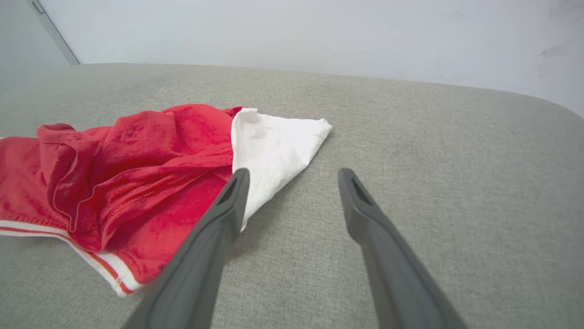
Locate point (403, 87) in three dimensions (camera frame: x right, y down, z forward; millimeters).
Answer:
(180, -120, 353)

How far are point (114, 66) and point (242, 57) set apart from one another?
297 millimetres

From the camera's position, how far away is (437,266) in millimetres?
157

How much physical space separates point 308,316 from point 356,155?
0.495 feet

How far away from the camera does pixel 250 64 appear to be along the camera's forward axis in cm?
61.1

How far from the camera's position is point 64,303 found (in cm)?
15.7

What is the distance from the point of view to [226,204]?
84 mm

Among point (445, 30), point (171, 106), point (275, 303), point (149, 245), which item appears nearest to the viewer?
point (275, 303)

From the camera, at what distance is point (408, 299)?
5.7 cm

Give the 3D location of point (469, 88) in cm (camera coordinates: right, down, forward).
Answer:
(29.4, -11.9, 35.4)

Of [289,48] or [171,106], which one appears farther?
[289,48]

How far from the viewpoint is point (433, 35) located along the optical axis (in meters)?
0.455

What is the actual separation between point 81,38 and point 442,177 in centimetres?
107.4

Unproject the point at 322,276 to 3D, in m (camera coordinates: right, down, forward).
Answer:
(0.023, 0.082, 0.157)

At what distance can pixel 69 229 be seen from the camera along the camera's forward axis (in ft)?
0.541

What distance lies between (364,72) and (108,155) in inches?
21.13

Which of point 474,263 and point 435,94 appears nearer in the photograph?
point 474,263

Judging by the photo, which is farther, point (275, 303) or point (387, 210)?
point (387, 210)

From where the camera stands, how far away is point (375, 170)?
0.713 ft

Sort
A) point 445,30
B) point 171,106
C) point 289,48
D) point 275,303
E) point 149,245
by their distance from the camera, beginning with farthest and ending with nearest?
1. point 289,48
2. point 445,30
3. point 171,106
4. point 149,245
5. point 275,303

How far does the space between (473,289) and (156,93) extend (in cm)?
43.8

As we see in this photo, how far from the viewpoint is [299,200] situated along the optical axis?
7.77 inches

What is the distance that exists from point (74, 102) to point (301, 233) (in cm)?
42.9
